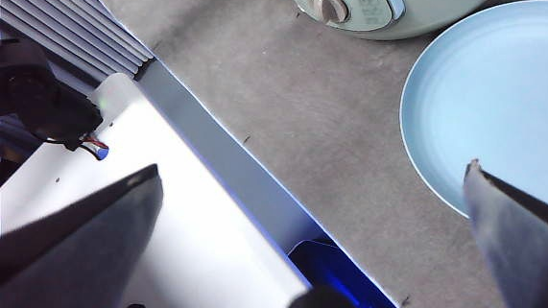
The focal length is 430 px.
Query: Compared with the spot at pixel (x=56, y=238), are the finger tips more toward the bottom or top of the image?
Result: The finger tips are closer to the top edge than the spot at pixel (x=56, y=238).
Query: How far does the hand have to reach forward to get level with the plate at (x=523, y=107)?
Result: Close to 212 millimeters.
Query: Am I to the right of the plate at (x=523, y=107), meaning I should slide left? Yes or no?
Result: no
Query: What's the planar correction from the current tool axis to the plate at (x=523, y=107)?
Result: The gripper should go 172 millimeters right and 69 millimeters down.
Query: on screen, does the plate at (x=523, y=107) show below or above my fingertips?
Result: In the picture, the plate at (x=523, y=107) is above the fingertips.
